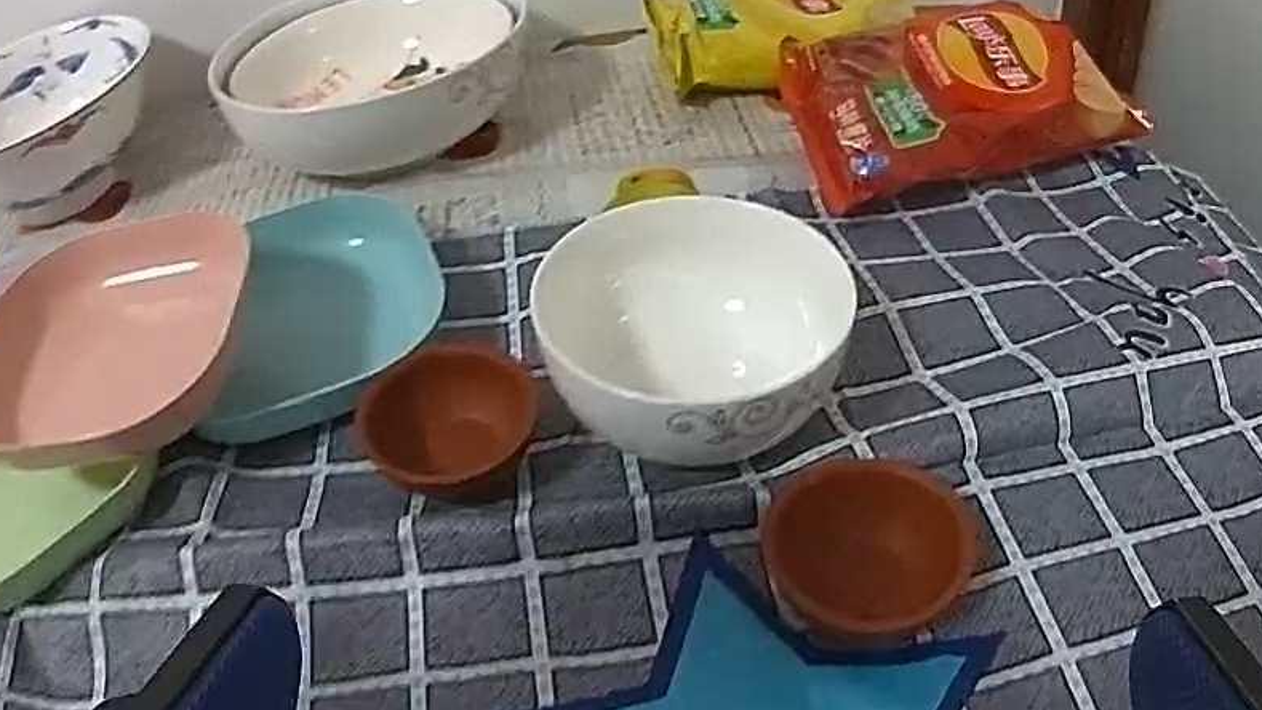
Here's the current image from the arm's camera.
Prompt: Turning the photo upside down by flipping it top to bottom, on which side would the blue plate at <343, 291> appear, right or left?
Response: Left.

Prompt: If someone blew on the blue plate at <343, 291> from the side facing the middle of the photo, which way would it drift in the image, left or right?
Response: Left.

